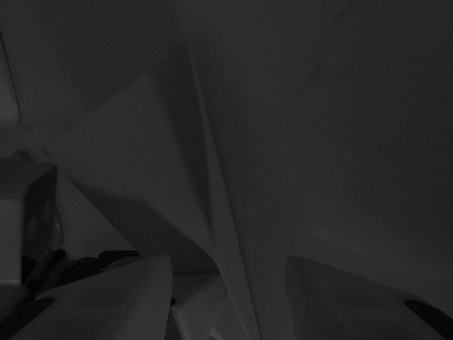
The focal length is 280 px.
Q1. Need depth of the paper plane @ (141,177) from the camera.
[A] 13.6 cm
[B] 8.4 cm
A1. A

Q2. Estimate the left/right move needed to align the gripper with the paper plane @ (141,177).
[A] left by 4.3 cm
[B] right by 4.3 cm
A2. A

